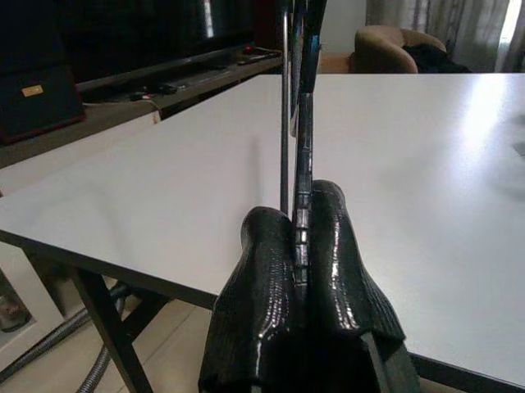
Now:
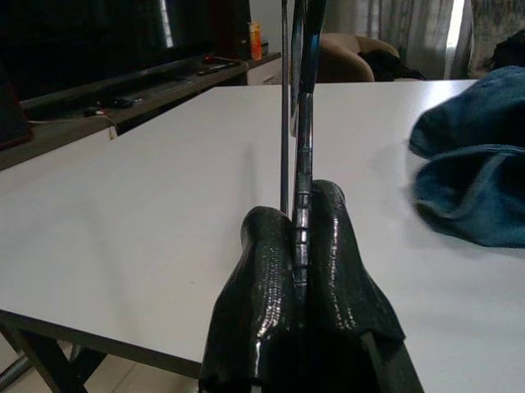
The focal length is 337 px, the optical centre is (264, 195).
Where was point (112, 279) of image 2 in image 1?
[172, 238]
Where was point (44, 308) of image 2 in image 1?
[115, 257]
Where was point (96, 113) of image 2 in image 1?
[142, 97]
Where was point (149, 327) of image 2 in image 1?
[208, 279]
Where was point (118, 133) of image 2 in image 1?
[161, 118]
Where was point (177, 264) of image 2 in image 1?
[230, 229]
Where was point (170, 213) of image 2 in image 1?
[221, 186]
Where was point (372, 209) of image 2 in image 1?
[417, 191]
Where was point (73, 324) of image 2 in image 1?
[141, 272]
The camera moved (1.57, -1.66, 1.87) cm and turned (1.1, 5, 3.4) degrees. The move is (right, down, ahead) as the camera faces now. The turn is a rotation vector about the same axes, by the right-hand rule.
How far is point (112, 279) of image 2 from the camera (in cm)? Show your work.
Match in image 1: (172, 238)
Lens distortion: small
Without the rotation = (172, 238) rotated by (-1.1, -5, -3.4) degrees = (142, 252)
Parallax in x = 142 − 112 = 30 px
Pixels from centre = 142 − 264 = -122 px
Depth = (focal length × move right − pixels from centre × move ahead) ÷ parallax = (337 × 1.57 − (-122) × 1.87) ÷ 30 = (529.09 − (-228.14)) ÷ 30 = 757.23 ÷ 30 = 25.2 cm
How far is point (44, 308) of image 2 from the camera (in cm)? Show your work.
Match in image 1: (115, 257)
Lens distortion: small
Without the rotation = (115, 257) rotated by (-1.1, -5, -3.4) degrees = (82, 277)
Parallax in x = 82 − 44 = 38 px
Pixels from centre = 82 − 264 = -182 px
Depth = (focal length × move right − pixels from centre × move ahead) ÷ parallax = (337 × 1.57 − (-182) × 1.87) ÷ 38 = (529.09 − (-340.34)) ÷ 38 = 869.43 ÷ 38 = 22.9 cm
